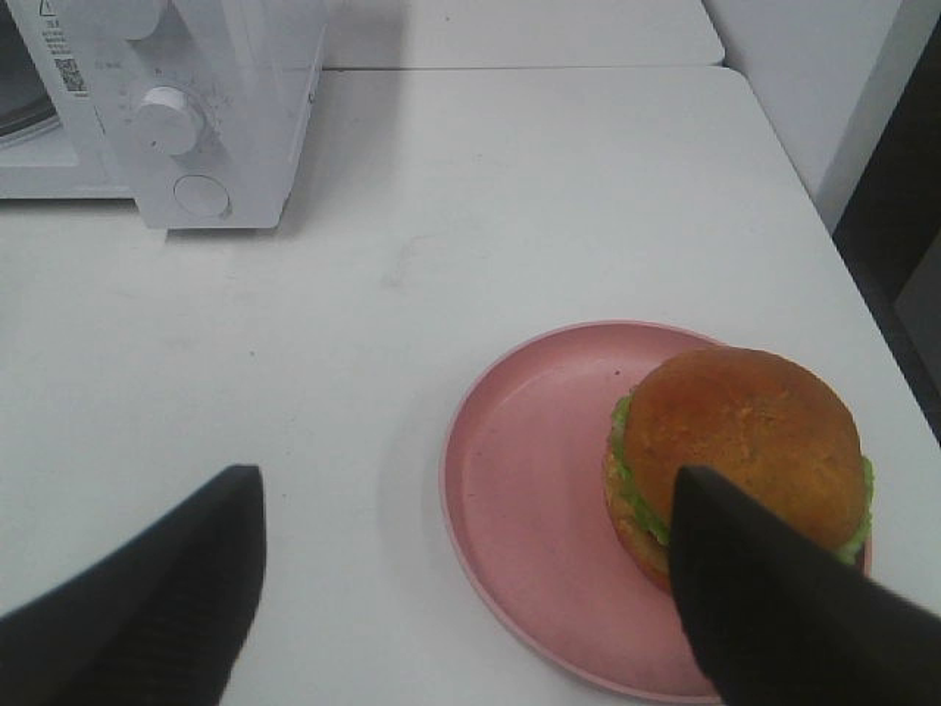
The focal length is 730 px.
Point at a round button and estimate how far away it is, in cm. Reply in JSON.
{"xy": [200, 194], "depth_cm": 49.8}
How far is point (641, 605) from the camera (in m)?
0.347
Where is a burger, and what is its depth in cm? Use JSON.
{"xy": [743, 412], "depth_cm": 30.3}
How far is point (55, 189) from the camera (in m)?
0.497
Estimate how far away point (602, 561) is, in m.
0.362
